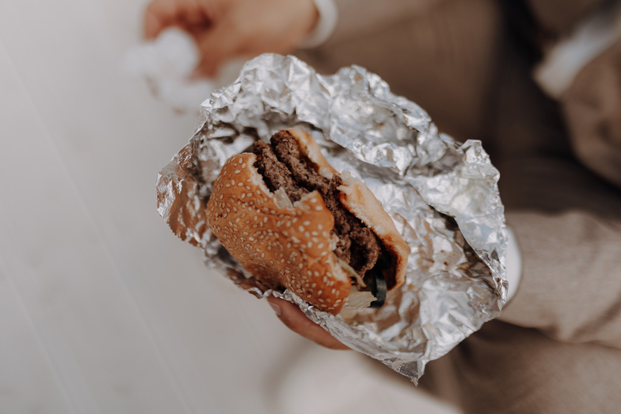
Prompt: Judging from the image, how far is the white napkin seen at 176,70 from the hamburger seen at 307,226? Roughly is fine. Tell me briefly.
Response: About 185 millimetres apart.

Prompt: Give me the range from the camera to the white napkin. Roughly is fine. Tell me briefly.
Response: Estimated at 317 millimetres.

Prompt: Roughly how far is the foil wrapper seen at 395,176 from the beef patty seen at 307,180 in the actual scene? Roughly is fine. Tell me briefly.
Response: Around 68 millimetres.

